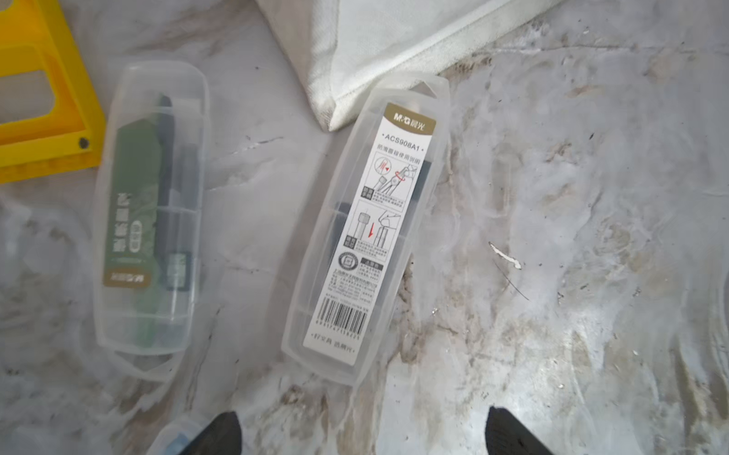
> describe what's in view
Two clear plastic cases with labels lie on a marbled surface, with part of a yellow plastic object at the upper left, a white fabric item at the top, and dark gripper tips at the bottom edge.
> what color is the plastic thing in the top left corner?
It's yellow.
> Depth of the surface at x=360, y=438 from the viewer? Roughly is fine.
14 cm
